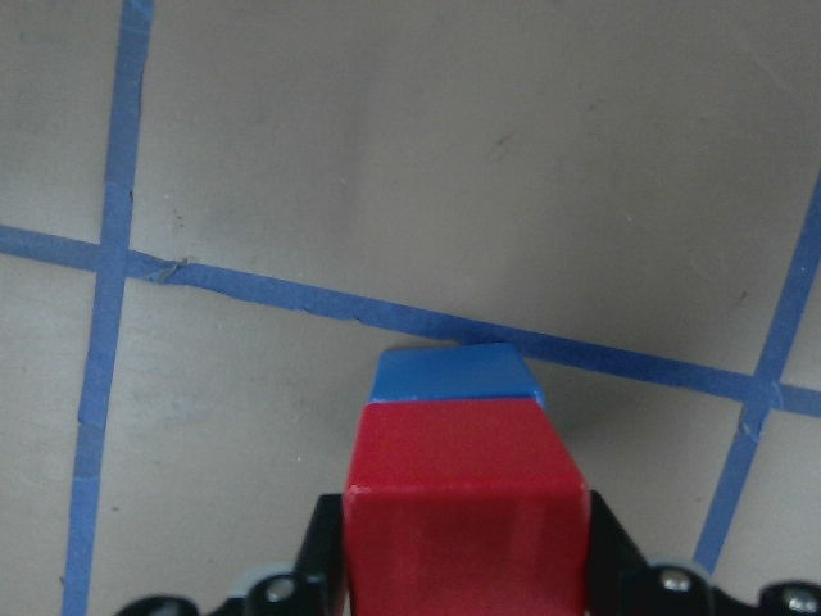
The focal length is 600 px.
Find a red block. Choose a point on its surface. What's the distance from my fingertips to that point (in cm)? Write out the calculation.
Where the fingertips would meet: pixel (457, 524), depth ≈ 16.0 cm
Red block: pixel (468, 497), depth ≈ 12.6 cm
Forward = object depth − fingertip depth = 12.6 − 16.0 = -3.4 cm
Right of the fingertips ≈ 0.0 cm
Down from the fingertips ≈ -1.8 cm
Straight-line distance = √(forward² + right² + down²) = √((-3.4)² + 0.0² + (-1.8)²) = 3.8 cm
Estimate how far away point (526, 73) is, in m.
0.196
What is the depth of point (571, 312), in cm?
21.2
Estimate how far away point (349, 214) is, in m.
0.205
